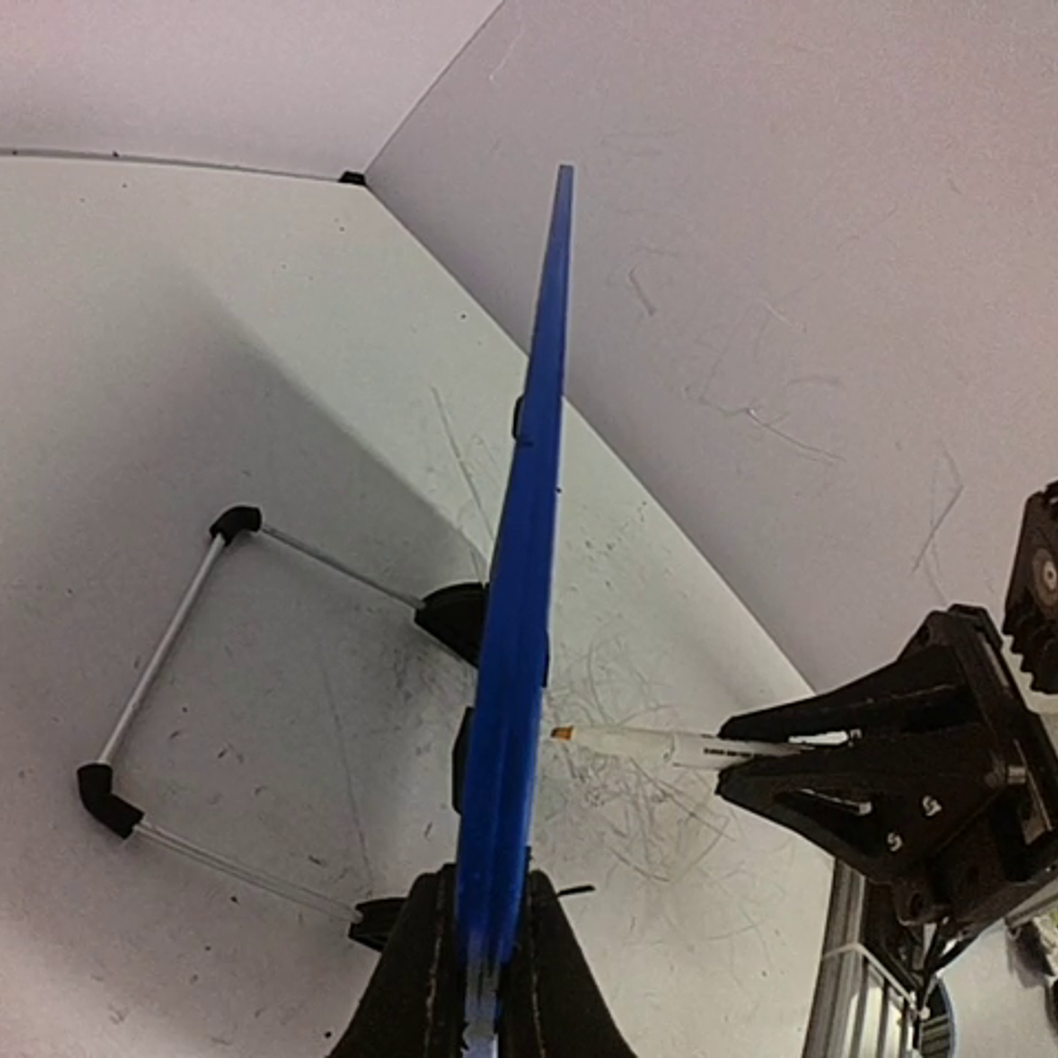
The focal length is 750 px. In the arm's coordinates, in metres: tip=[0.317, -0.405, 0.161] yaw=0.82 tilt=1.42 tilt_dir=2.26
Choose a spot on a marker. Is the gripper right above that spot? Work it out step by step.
Marker: pixel (691, 748)
Going straight down, the gripper lands at: (155, 1031)
Error right in the picture ≈ 0.094 m
Error up in the picture ≈ 0.078 m
Picture right, in the arm's axes = (cos(yaw), sin(yaw)) = (cos(0.82), sin(0.82)) = (0.682, 0.731)
Picture up, in the arm's axes = (-sin(yaw), cos(yaw)) = (-0.731, 0.682)
Move = error right × picture right + error up × picture up = 0.094 × (0.682, 0.731) + 0.078 × (-0.731, 0.682) = (0.007, 0.122) m
Target = tip + move = (0.317, -0.405) + (0.007, 0.122) = (0.324, -0.283) m
Distance to move = √(0.007² + 0.122²) = 0.122 m
Lined up (within 0.02 m)? 0.122 ≥ 0.02, so no
